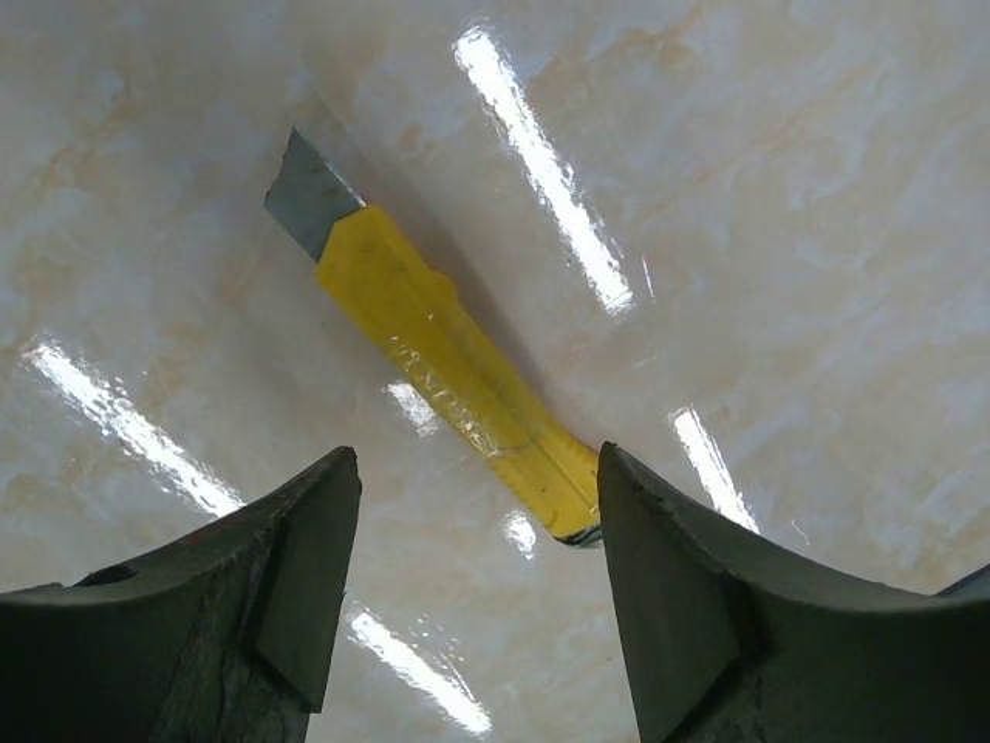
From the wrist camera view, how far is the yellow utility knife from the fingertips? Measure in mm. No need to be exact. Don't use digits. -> Forty-two millimetres
